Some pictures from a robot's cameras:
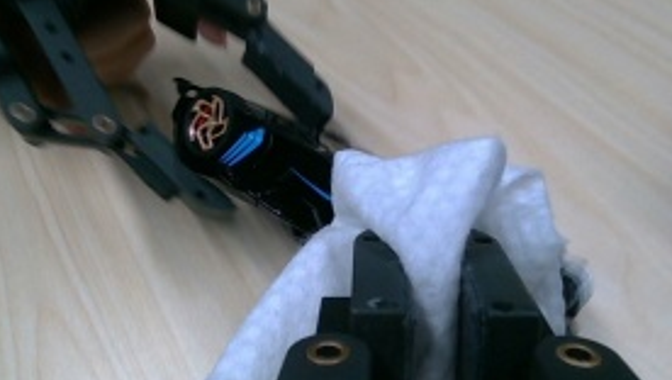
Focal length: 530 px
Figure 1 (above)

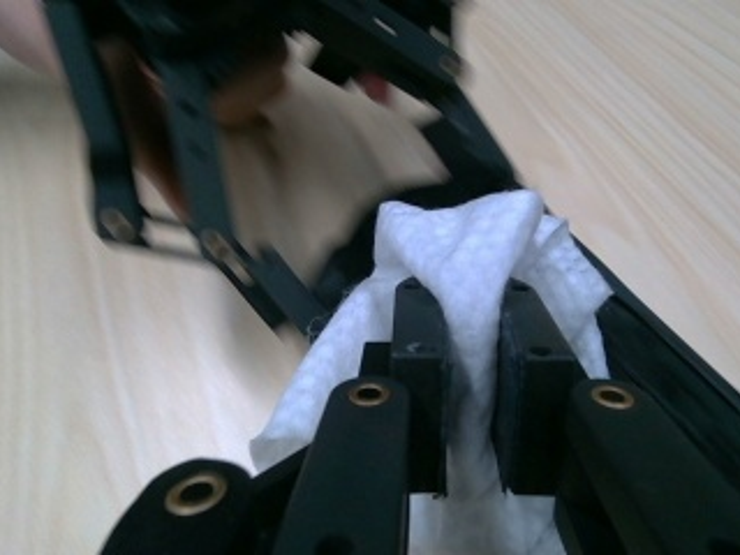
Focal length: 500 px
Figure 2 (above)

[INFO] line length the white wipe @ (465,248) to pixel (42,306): 15.8 centimetres
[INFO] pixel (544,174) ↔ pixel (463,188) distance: 5.0 centimetres
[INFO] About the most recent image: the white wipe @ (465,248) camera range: 8.4 centimetres
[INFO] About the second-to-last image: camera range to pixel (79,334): 18.8 centimetres
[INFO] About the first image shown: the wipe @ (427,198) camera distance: 8.7 centimetres
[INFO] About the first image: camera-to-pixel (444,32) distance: 28.0 centimetres
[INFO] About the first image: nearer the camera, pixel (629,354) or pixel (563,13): Pixel (629,354)
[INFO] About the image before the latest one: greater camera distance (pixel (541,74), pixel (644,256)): Pixel (541,74)
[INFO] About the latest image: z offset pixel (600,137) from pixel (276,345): 3.9 centimetres
